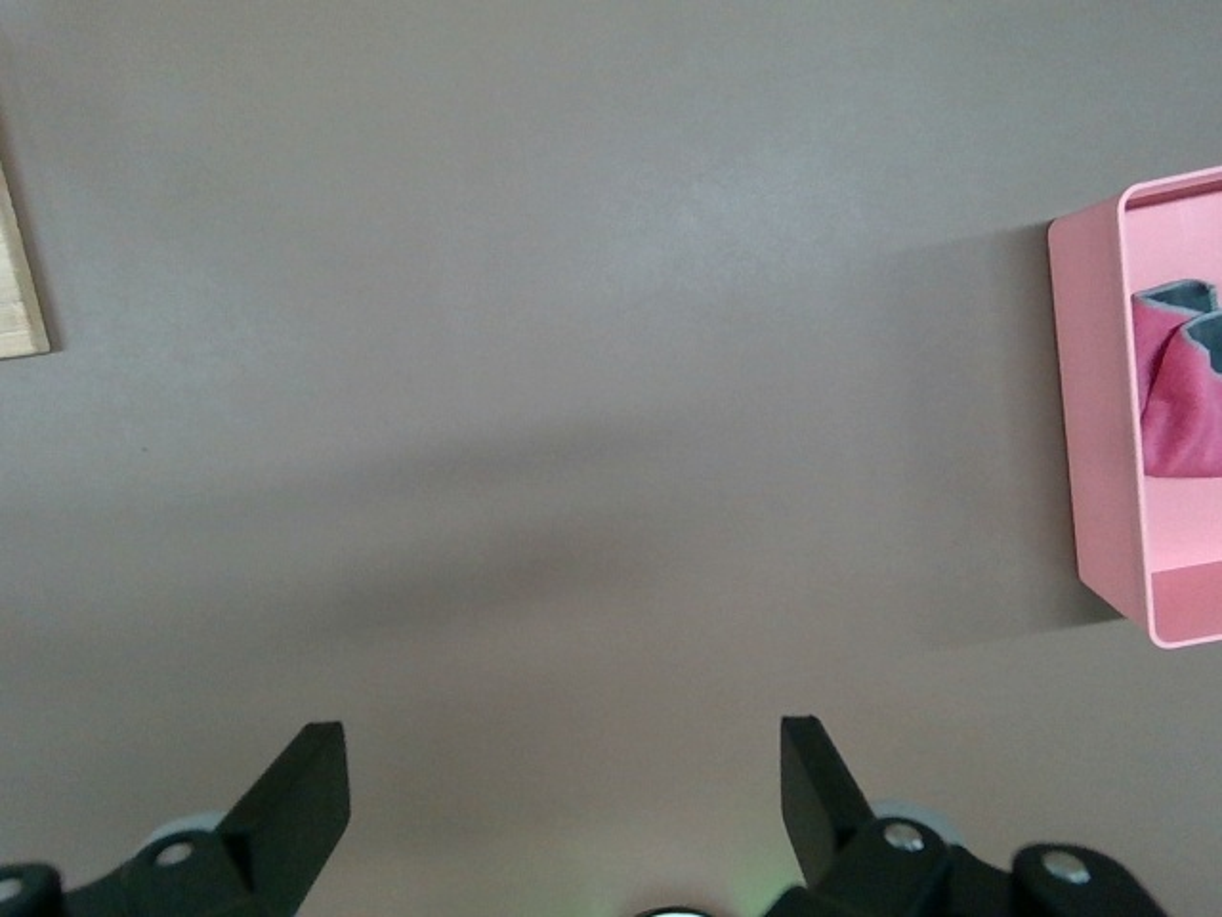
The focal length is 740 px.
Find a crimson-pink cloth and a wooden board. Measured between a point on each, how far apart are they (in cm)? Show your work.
Crimson-pink cloth: pixel (1177, 319), depth ≈ 55.6 cm
Wooden board: pixel (23, 335), depth ≈ 58.5 cm
Difference across the image ≈ 90.0 cm
Depth difference = 58.5 − 55.6 = 2.9 cm
Straight-line distance = √(difference across the image² + depth difference²) = √(90.0² + 2.9²) = 90.0 cm
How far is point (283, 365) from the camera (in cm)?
60.0
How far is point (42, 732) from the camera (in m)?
0.667
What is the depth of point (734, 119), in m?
0.557
